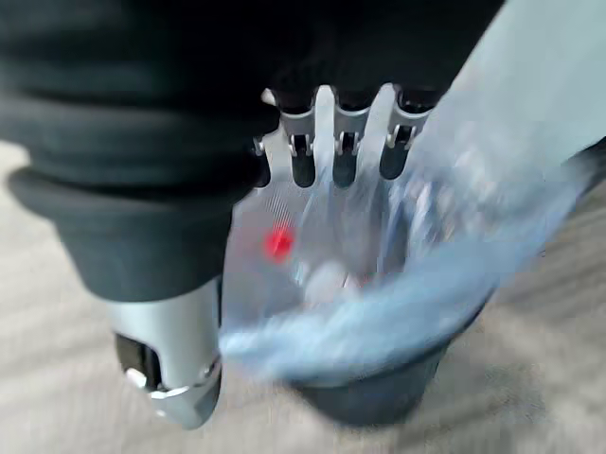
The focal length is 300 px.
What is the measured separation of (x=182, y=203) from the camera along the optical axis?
0.171 feet

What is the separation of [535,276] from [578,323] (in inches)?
2.82

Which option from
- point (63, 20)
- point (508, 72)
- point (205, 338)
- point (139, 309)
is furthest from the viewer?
point (508, 72)

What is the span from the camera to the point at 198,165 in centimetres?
5.2

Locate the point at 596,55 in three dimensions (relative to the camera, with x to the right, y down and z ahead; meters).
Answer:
(0.321, -0.194, 0.303)

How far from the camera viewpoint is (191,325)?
0.072 m

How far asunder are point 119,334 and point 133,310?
0.011 metres

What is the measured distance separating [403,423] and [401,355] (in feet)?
0.568

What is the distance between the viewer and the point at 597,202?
1.522ft

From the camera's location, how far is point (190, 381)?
9.2cm

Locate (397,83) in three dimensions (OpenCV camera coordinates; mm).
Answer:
(27, -39, 75)

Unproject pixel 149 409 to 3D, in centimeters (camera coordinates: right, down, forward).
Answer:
(-16.5, 19.9, 35.4)

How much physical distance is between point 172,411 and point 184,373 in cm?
2.1

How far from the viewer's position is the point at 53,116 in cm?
4.5

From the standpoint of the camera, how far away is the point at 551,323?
349 mm

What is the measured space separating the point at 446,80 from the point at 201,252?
66mm

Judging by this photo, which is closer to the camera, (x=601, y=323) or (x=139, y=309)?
(x=139, y=309)

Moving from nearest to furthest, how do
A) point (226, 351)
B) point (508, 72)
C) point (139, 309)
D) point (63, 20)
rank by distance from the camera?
point (63, 20) < point (139, 309) < point (226, 351) < point (508, 72)

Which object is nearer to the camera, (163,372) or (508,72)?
(163,372)

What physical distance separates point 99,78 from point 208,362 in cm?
8.1

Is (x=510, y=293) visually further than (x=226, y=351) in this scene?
Yes

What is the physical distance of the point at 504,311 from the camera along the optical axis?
36.8 centimetres

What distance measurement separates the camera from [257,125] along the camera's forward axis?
6.2cm
